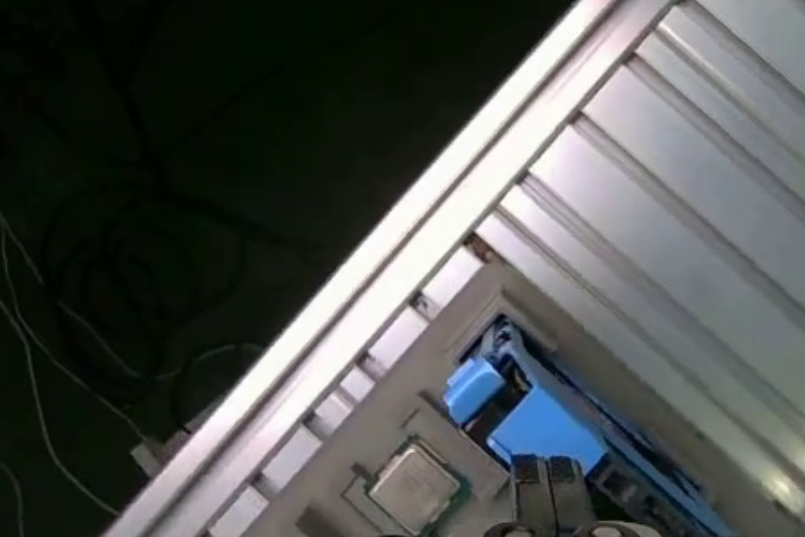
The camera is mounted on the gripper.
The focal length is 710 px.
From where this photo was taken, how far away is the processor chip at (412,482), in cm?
It's 33 cm away.
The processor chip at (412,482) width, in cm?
Somewhere near 3 cm.
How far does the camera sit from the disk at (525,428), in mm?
Close to 192 mm.
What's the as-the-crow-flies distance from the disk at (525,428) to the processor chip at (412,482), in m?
I get 0.16 m.
